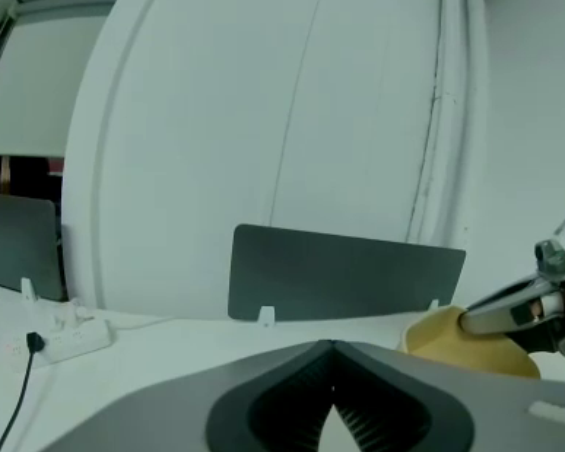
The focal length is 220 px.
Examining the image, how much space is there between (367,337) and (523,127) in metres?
1.02

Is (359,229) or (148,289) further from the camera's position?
(359,229)

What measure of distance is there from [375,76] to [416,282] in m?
0.70

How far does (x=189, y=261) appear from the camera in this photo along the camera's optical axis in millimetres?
586

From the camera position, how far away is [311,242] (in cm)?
51.6

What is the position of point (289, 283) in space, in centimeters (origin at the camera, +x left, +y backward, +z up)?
(-1.5, -52.9, -14.0)

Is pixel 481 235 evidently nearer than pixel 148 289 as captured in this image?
No

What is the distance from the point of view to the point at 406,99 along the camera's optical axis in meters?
0.63

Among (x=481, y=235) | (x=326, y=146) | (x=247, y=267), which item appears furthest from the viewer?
(x=481, y=235)

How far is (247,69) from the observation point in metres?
0.53

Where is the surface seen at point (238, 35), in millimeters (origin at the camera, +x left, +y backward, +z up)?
(142, -508, 516)

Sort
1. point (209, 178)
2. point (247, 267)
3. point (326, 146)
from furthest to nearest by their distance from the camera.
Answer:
point (326, 146) > point (209, 178) > point (247, 267)

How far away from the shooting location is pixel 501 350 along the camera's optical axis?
14.2cm

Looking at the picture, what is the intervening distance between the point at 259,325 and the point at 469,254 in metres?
0.83

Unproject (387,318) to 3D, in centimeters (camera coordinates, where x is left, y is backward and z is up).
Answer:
(-32.9, -62.0, -30.3)

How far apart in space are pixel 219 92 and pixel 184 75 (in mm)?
105

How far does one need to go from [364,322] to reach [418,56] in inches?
38.67

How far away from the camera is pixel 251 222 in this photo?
1.980ft

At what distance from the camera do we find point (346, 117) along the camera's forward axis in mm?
606

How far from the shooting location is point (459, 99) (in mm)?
675

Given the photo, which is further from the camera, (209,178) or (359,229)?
(359,229)

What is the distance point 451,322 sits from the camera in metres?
0.18

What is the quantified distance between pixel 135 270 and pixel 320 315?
20.29 inches
